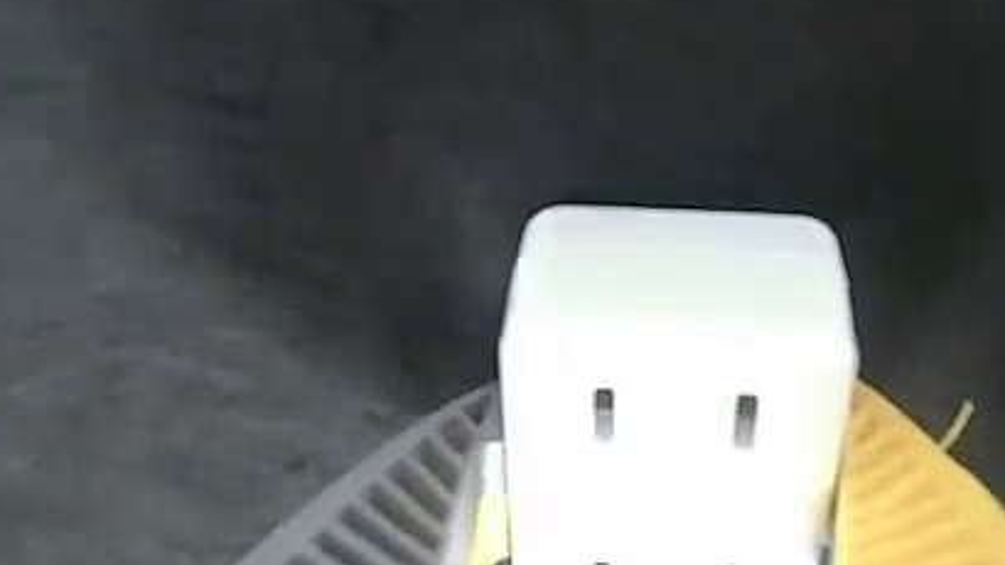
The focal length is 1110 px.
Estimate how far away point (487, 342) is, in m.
0.119
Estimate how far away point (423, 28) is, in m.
0.101
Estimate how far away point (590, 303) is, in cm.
9.9
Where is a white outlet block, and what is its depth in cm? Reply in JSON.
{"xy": [674, 443], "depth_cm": 10.5}
